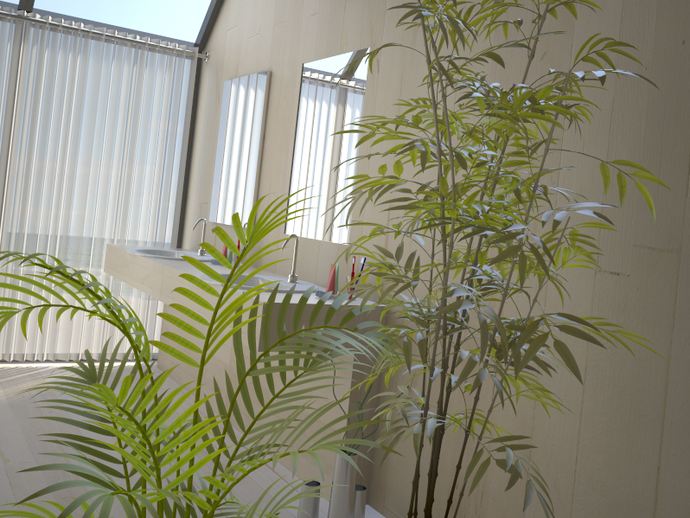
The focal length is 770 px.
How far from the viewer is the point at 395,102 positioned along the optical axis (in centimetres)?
305

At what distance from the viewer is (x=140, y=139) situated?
4958 millimetres

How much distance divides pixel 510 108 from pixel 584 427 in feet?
3.55

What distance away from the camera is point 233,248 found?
1281 millimetres

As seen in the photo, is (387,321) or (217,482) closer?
(217,482)

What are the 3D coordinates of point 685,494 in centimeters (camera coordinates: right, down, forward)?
(82, 56, 184)

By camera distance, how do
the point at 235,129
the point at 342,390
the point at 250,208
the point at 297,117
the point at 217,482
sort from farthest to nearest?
the point at 235,129, the point at 250,208, the point at 297,117, the point at 342,390, the point at 217,482

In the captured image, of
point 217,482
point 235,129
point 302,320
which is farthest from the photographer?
point 235,129

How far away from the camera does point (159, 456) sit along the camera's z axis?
1.50 metres

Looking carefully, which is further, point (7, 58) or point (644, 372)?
point (7, 58)

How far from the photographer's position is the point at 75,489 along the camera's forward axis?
2.94 m

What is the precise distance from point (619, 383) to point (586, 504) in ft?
1.16

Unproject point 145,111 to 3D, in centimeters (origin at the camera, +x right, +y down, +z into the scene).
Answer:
(-128, -95, 494)

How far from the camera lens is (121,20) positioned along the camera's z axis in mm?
14322

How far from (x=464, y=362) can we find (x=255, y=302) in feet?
3.93

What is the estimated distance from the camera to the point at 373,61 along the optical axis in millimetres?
3216

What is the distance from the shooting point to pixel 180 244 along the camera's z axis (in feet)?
17.2

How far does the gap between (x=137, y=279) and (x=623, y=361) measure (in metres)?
2.82

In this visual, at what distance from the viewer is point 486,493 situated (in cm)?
246

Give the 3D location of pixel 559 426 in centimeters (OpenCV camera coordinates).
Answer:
(61, 48, 220)

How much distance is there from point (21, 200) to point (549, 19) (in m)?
3.51

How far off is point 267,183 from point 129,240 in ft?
4.47

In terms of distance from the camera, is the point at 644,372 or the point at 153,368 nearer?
the point at 644,372
